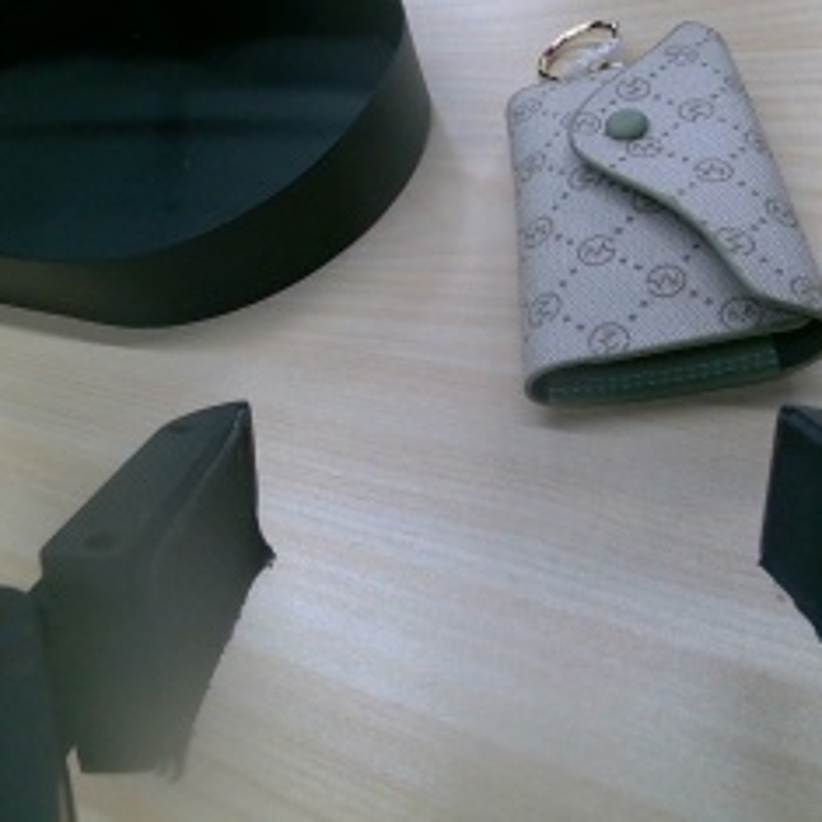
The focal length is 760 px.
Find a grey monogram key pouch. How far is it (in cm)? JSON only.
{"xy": [673, 288], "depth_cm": 16.3}
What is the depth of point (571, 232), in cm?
18.0
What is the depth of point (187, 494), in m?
0.076
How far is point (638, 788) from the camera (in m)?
0.131
